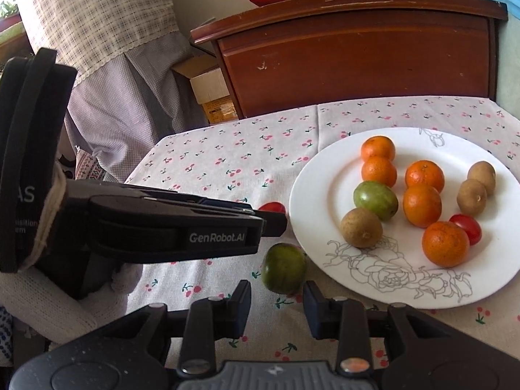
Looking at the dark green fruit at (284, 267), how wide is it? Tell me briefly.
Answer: About 27 mm.
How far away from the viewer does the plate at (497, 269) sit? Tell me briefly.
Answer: Roughly 125 mm.
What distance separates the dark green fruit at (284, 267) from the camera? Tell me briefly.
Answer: That's 157 mm.
